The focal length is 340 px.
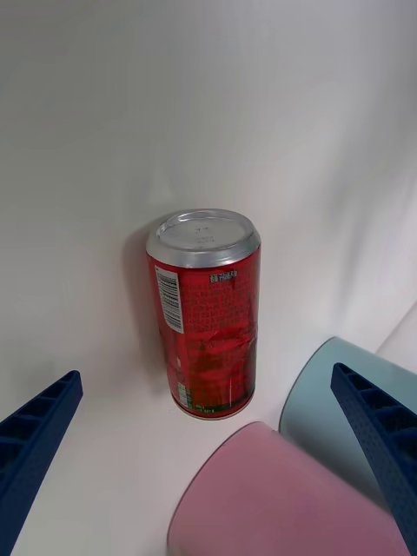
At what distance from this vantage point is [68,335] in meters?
0.154

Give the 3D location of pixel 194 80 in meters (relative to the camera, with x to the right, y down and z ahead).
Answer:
(-0.005, -0.090, 0.151)

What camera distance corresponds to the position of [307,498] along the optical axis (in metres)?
0.271

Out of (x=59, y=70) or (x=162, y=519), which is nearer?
(x=59, y=70)

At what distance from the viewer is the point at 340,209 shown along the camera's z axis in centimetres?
30.8

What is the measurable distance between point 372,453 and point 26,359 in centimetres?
13.3

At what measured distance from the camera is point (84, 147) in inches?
5.05

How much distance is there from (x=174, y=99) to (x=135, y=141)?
0.087 feet

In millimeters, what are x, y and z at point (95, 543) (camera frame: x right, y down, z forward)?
(-74, 178, 228)

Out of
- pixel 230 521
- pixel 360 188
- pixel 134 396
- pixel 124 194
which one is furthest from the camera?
pixel 360 188

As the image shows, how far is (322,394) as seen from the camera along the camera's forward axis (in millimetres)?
374

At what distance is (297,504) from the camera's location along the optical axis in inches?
10.50

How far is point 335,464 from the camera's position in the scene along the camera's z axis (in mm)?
358

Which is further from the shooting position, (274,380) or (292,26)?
(274,380)

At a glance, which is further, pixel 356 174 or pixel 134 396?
pixel 356 174

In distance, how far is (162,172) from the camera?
15.8 centimetres

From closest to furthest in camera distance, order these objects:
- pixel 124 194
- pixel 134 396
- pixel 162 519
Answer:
pixel 124 194 < pixel 134 396 < pixel 162 519

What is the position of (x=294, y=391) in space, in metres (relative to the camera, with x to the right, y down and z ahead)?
(0.103, 0.127, 0.391)

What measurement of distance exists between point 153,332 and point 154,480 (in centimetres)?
13.5

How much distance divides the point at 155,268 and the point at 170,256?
1.1 cm

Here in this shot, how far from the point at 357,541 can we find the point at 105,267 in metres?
0.265

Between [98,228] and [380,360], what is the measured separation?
1.213 feet

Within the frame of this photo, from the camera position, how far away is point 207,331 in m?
0.152
